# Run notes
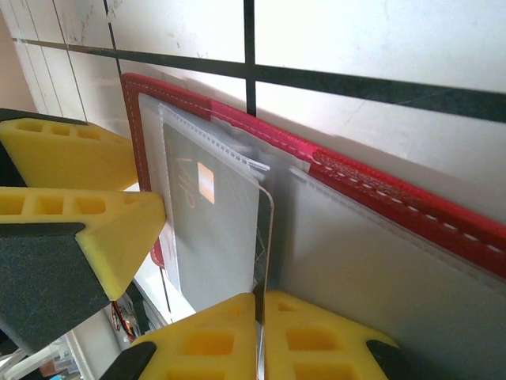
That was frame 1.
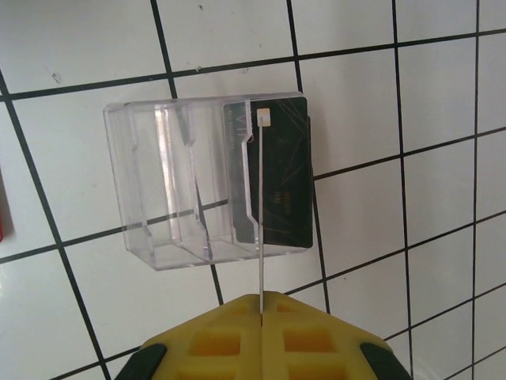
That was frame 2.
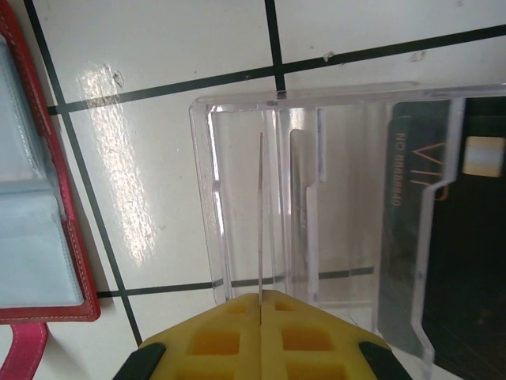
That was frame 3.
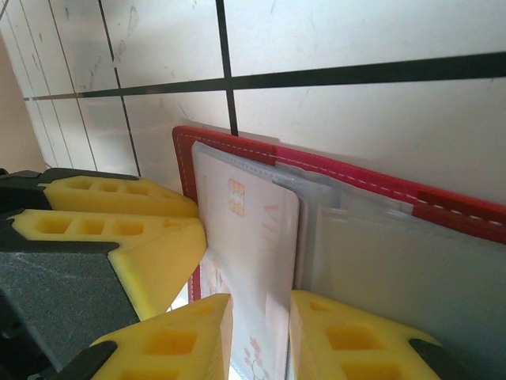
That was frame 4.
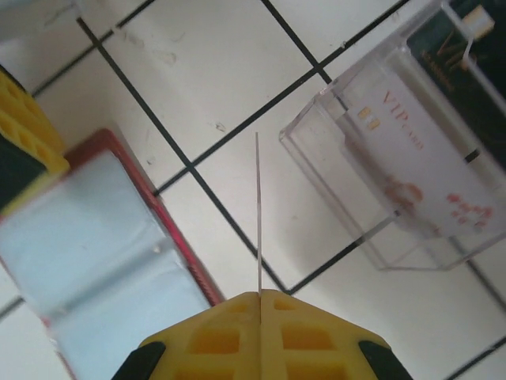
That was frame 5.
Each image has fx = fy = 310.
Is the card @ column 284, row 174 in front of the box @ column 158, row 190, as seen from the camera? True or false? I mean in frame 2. true
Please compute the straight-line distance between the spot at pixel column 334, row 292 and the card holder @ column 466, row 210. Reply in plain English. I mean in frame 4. Looks like 4.1 centimetres.
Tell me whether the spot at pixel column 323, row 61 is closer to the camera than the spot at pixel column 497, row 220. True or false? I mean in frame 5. false
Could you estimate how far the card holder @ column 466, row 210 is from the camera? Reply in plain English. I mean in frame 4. 6.0 centimetres from the camera.
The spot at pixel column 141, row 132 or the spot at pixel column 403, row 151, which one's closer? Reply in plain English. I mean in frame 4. The nearer one is the spot at pixel column 403, row 151.
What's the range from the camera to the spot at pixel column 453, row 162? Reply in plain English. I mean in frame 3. Depth: 9.0 centimetres.
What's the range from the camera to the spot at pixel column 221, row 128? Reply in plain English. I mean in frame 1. Looks like 9.0 centimetres.
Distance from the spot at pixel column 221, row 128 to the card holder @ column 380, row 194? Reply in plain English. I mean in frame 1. Close to 4.9 centimetres.
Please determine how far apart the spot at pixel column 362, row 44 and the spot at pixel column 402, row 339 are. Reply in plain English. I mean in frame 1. It comes to 5.9 centimetres.
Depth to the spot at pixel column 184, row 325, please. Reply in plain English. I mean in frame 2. Looks like 7.0 centimetres.
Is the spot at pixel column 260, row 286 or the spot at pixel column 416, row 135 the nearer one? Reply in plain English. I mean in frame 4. It's the spot at pixel column 416, row 135.
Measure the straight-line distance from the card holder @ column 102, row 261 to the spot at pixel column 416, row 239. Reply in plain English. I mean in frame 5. Somewhere around 19.4 centimetres.
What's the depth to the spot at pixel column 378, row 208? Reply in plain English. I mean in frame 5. Looks like 18.9 centimetres.
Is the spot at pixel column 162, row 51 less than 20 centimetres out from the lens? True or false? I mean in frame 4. true
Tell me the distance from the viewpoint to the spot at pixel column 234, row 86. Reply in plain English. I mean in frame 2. 23.5 centimetres from the camera.
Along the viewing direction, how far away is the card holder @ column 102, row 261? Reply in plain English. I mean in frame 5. The card holder @ column 102, row 261 sits about 19.4 centimetres away.
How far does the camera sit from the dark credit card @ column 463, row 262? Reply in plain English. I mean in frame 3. Its depth is about 9.3 centimetres.
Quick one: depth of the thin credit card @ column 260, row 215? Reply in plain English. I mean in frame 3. I'd say 15.0 centimetres.
